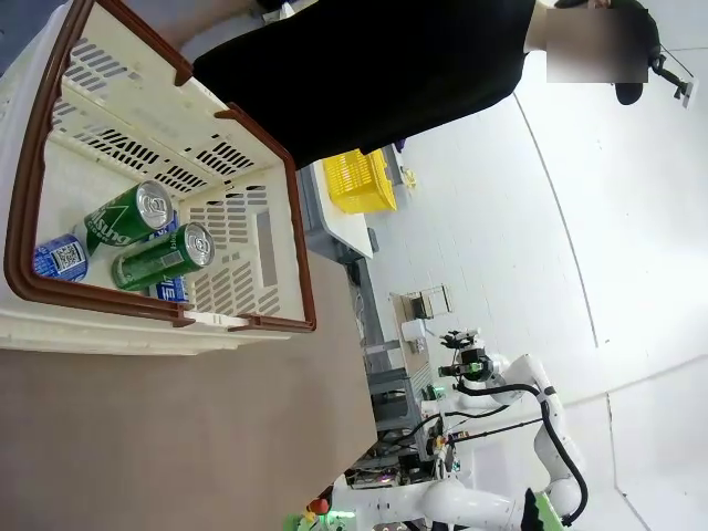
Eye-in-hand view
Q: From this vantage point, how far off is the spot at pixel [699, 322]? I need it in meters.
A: 2.662 meters
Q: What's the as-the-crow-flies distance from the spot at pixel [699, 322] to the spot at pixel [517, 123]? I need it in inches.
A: 103.7 inches
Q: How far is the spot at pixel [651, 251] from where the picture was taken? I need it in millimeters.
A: 2971 millimeters
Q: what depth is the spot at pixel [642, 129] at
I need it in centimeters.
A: 308.8 centimeters
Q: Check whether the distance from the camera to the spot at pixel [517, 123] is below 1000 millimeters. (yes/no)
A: no
